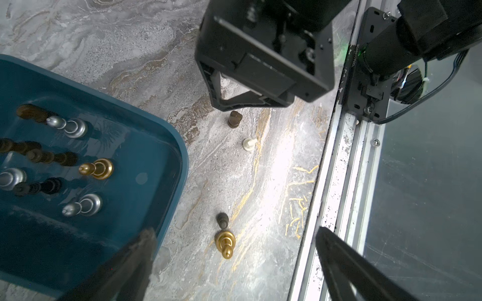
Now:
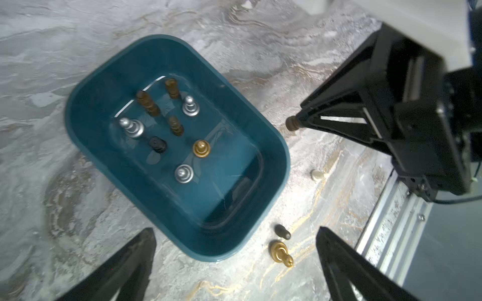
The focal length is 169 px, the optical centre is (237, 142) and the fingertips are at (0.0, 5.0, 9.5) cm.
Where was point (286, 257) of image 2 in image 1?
[225, 249]
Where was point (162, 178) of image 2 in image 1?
[66, 220]
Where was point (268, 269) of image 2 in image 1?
[221, 262]
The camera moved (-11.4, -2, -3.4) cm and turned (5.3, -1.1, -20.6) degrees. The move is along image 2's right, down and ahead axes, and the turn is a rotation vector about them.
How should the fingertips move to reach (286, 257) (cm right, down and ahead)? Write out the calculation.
Same point in image 1: (225, 249)
Lens distortion: small
Corrected for the turn = (225, 249) rotated by (-5.3, 1.1, 20.6) degrees = (186, 260)
Shift in x = 186 - 286 = -100 px
Pixels from centre = 186 - 237 = -51 px
Depth = (focal length * move right - pixels from centre * move ahead) / shift = (169 * (-11.4) - (-51) * (-3.4)) / (-100) = (-1926.6 - 173.4) / (-100) = -2100 / (-100) = 21.0 cm
Right of the camera ≈ 6.1 cm
Down from the camera ≈ 13.5 cm
From the fingertips = (right, down, depth) - fingertips = (6.1, 13.5, 21.0) - (0.0, 5.0, 9.5) = (6.1, 8.5, 11.5) cm
Is that point where the fingertips would close? no
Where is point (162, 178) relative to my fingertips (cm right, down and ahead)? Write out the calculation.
Same point in image 1: (66, 220)
Lens distortion: small
Corrected for the turn = (66, 220) rotated by (-5.3, 1.1, 20.6) degrees = (48, 171)
Shift in x = 48 - 162 = -114 px
Pixels from centre = 48 - 237 = -189 px
Depth = (focal length * move right - pixels from centre * move ahead) / shift = (169 * (-11.4) - (-189) * (-3.4)) / (-114) = (-1926.6 - 642.6) / (-114) = -2569.2 / (-114) = 22.5 cm
Right of the camera ≈ -10.1 cm
Down from the camera ≈ 4.5 cm
From the fingertips = (right, down, depth) - fingertips = (-10.1, 4.5, 22.5) - (0.0, 5.0, 9.5) = (-10.1, -0.5, 13.0) cm
Is that point where the fingertips would close? no
